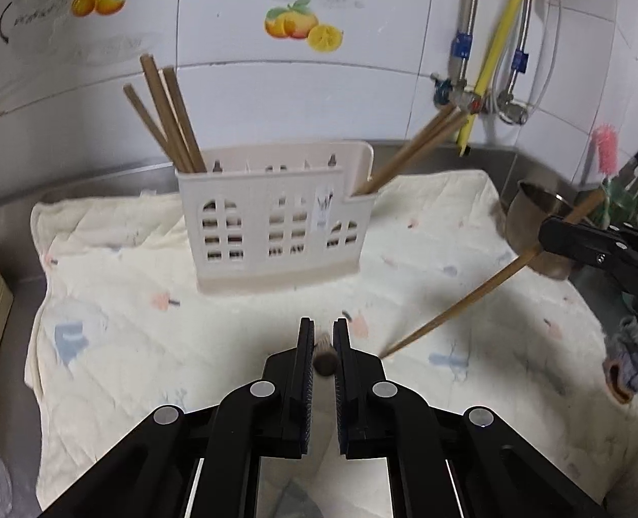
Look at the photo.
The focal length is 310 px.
> Between the spot at pixel [174, 380] and the spot at pixel [451, 251], which is further from where the shot was taken?
spot at pixel [451, 251]
> Estimate the distance between the camera and the spot at pixel [538, 356]. (in meters) Just the number.
0.289
> Which is farther away in this picture, the spot at pixel [96, 427] or the spot at pixel [370, 138]?
spot at pixel [370, 138]
> Okay, the spot at pixel [131, 172] versus the spot at pixel [96, 422]: which one's closer to the camera?
spot at pixel [96, 422]
> The spot at pixel [96, 427] to the spot at pixel [538, 356], how far? (in meters) Just the number.
0.461
> Distance from the spot at pixel [96, 422] to the spot at pixel [174, 380]? (in meters) Just the number.
0.089
